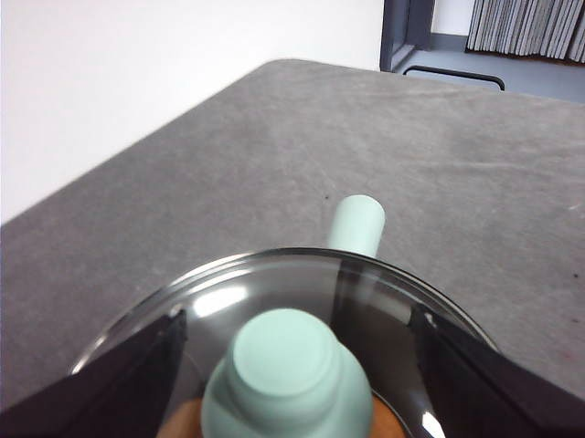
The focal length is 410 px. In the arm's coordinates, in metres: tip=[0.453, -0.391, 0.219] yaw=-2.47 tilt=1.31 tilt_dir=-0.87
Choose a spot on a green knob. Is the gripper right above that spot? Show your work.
Green knob: pixel (287, 380)
Spot straight below the gripper: (302, 319)
Offset right in the image ≈ -0.004 m
Offset up in the image ≈ -0.021 m
Image right, in the arm's axes = (cos(yaw), sin(yaw)) = (cos(-2.47), sin(-2.47)) = (-0.783, -0.622)
Image up, in the arm's axes = (-sin(yaw), cos(yaw)) = (0.622, -0.783)
Move = offset right × image right + offset up × image up = -0.004 × (-0.783, -0.622) + (-0.021) × (0.622, -0.783) = (-0.010, 0.019) m
Target = tip + move = (0.453, -0.391) + (-0.010, 0.019) = (0.443, -0.372) m
Length of the move = √((-0.010)² + 0.019²) = 0.021 m
Lined up (within 0.02 m)? 0.021 ≥ 0.02, so no
